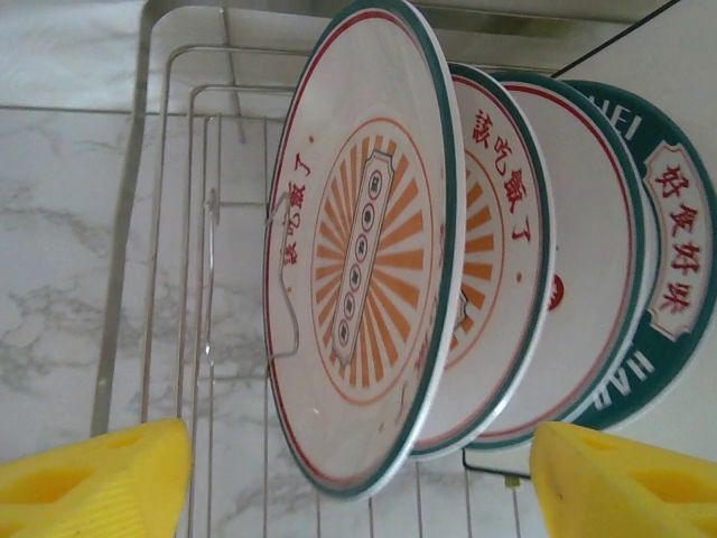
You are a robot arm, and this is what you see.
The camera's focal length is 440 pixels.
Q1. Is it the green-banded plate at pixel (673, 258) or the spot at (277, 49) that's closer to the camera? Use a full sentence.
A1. Between the green-banded plate at pixel (673, 258) and the spot at (277, 49), the one that comes first in depth is the green-banded plate at pixel (673, 258).

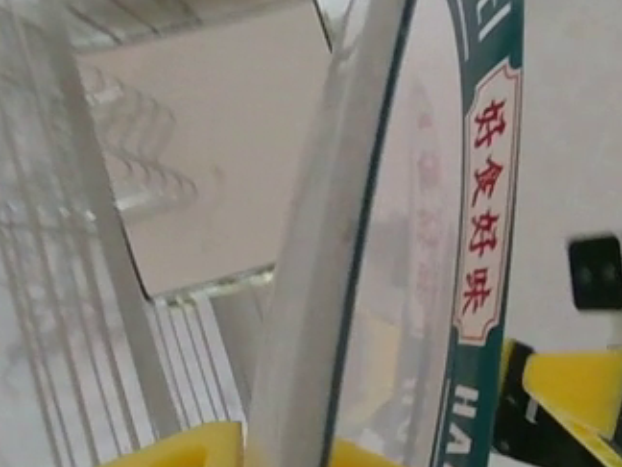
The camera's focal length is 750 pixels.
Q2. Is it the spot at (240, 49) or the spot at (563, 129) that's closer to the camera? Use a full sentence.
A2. Between the spot at (240, 49) and the spot at (563, 129), the one that comes first in depth is the spot at (240, 49).

